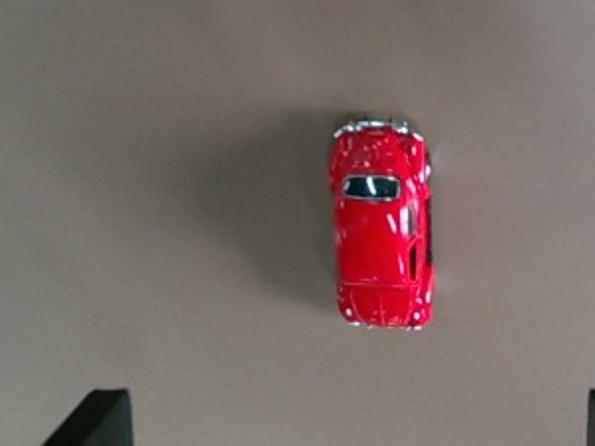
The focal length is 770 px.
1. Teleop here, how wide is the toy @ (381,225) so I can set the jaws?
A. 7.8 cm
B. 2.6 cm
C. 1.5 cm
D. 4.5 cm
D.
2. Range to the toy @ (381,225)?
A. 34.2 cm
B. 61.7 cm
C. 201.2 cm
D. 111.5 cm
A.
